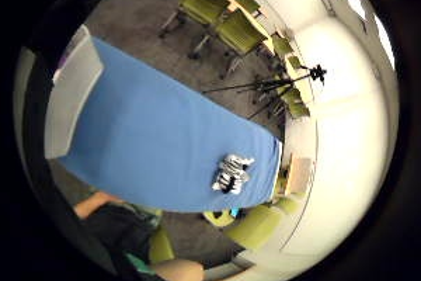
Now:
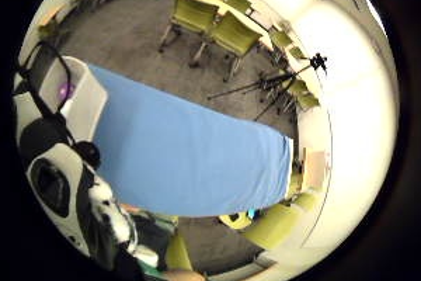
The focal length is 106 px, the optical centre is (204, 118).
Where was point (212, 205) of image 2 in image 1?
[201, 200]
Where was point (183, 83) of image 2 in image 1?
[179, 73]
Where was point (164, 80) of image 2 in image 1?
[161, 67]
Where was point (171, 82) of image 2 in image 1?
[168, 69]
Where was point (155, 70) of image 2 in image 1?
[152, 55]
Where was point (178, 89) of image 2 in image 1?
[174, 78]
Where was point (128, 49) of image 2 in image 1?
[128, 30]
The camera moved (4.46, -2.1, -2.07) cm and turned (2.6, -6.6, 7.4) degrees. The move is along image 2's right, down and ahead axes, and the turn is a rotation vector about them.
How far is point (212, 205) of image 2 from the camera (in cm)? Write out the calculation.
Same point in image 1: (201, 200)
Lens distortion: too large to triangulate
Estimated depth ≈ 36.9 cm
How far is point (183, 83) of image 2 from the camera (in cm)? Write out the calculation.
Same point in image 1: (179, 73)
Lens distortion: small
Without the rotation = (179, 73) rotated by (-2.6, 6.6, -7.4) degrees = (187, 82)
Shift in x = 187 − 183 = 4 px, too small to triangulate
Estimated depth ≈ 125.1 cm
